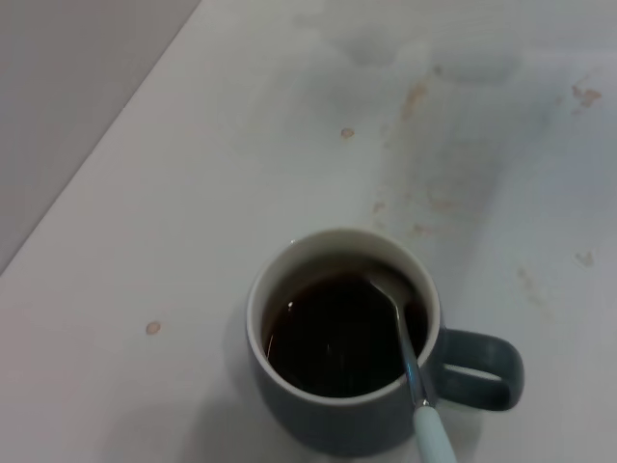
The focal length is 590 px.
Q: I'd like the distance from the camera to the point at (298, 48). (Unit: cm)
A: 44.9 cm.
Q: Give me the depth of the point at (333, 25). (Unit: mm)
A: 456 mm.
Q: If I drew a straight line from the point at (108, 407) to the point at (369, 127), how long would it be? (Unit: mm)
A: 239 mm.
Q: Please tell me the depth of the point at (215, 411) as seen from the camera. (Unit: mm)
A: 317 mm.
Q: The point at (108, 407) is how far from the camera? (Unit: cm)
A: 32.6 cm.
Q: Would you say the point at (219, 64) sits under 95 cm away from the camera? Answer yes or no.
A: Yes.
